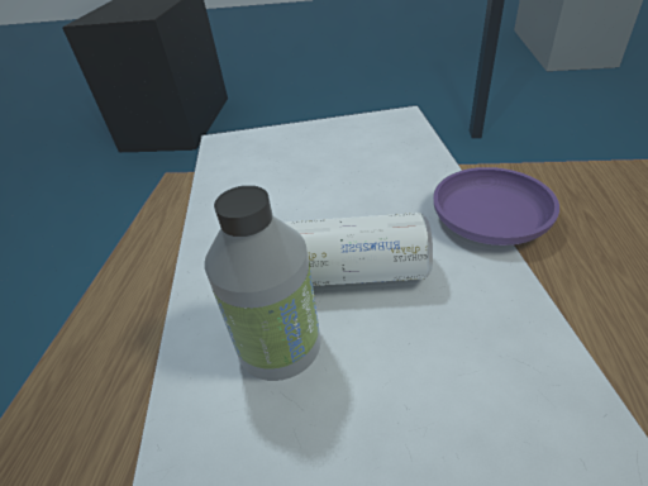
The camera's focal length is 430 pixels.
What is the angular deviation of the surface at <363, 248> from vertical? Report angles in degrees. Approx. 44°
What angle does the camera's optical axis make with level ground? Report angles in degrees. Approx. 41°
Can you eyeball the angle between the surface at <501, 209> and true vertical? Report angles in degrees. Approx. 90°
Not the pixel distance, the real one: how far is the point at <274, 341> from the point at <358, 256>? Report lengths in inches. Approx. 3.7 inches
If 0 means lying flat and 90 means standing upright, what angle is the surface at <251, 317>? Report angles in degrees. Approx. 90°
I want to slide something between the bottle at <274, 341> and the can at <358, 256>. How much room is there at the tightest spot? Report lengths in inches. Approx. 0.4 inches
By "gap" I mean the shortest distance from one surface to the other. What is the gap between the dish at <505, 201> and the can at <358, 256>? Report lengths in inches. Approx. 1.1 inches
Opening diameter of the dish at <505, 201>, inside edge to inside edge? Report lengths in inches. Approx. 3.9 inches
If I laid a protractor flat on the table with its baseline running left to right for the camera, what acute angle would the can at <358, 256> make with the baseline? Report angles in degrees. Approx. 0°
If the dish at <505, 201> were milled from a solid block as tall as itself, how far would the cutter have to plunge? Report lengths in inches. Approx. 0.6 inches
